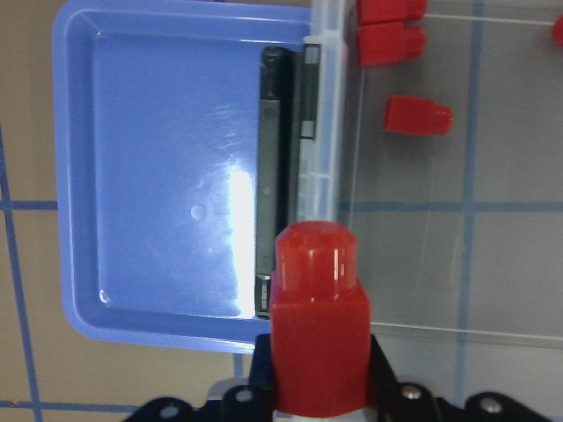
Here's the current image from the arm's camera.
The camera's distance to the red block at (317, 328) comes out to 4.9 inches.
The spot at pixel (361, 144) sits 15.3 inches from the camera.
Along the camera's viewing axis, the spot at pixel (192, 69) is 15.3 inches out.
The depth at the spot at pixel (36, 128) is 16.1 inches.
The picture puts the spot at pixel (412, 309) at a depth of 16.3 inches.
How much farther the spot at pixel (28, 73) is than the spot at pixel (279, 119) from the camera: 5.8 inches.
The distance from the camera to the spot at pixel (368, 90) is 14.9 inches.
The distance separating the spot at pixel (28, 73) and the red block at (317, 328) is roughly 16.4 inches.
